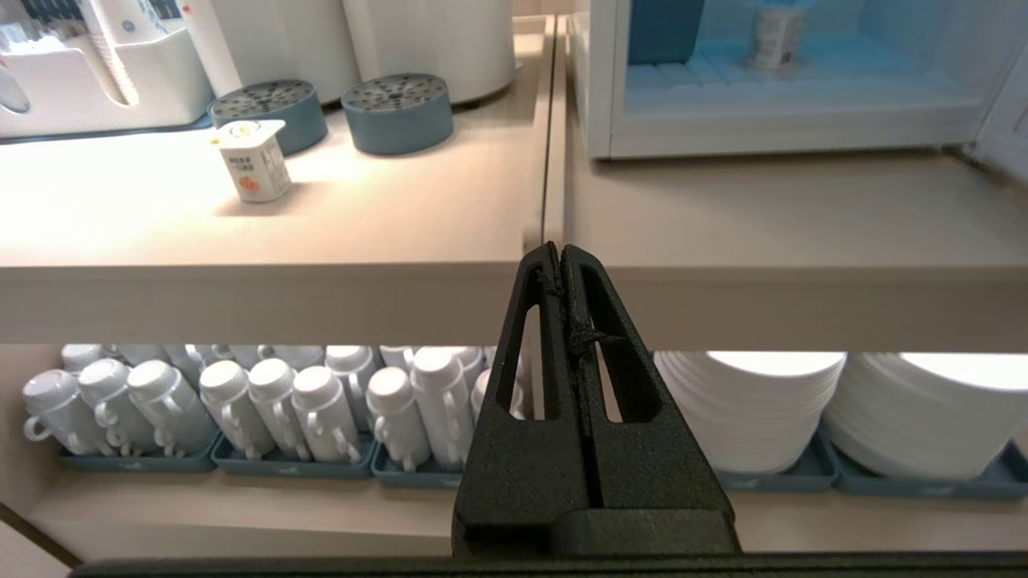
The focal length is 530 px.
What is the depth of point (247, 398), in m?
0.776
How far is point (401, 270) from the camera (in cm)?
41.5
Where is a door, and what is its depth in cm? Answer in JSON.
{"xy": [1000, 120], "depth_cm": 43.2}
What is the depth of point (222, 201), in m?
0.509
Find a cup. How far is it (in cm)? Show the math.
Position in the image: (250, 160)
Edge pixels: (248, 120), (258, 203)
Apparent size = sqrt((258 - 248)^2 + (203 - 120)^2) = 84 px
Real size: about 7.9 cm
Distance from the camera = focal length * real size / apparent size = 530 * 7.9 / 84 = 49.8 cm
